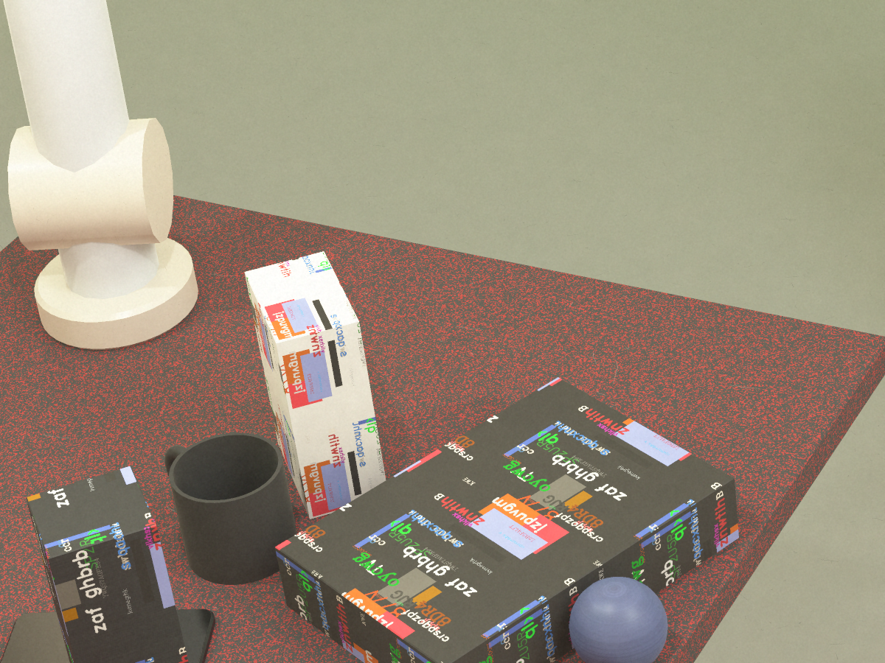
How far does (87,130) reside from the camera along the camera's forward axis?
210.7 cm

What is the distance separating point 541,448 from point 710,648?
3.319 feet

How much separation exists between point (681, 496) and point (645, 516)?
32 mm

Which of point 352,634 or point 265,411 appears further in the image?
point 265,411

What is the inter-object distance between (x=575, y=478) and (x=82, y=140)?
0.520 metres

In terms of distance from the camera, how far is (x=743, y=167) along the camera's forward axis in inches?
144.91

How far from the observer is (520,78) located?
3.971 m

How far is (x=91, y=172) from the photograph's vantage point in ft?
6.961

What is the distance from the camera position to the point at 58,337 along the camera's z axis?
220.0 cm

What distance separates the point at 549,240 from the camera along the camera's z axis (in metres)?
3.585

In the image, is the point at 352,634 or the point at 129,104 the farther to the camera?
the point at 129,104

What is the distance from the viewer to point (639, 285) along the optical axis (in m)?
3.468

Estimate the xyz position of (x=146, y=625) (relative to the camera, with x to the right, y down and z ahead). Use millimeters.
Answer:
(-190, 188, 1679)

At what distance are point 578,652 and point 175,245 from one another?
0.647 m

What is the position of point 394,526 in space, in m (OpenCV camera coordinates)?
(-0.034, 0.138, 1.857)

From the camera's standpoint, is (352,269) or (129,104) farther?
(129,104)

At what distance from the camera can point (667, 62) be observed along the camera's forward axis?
12.977 ft
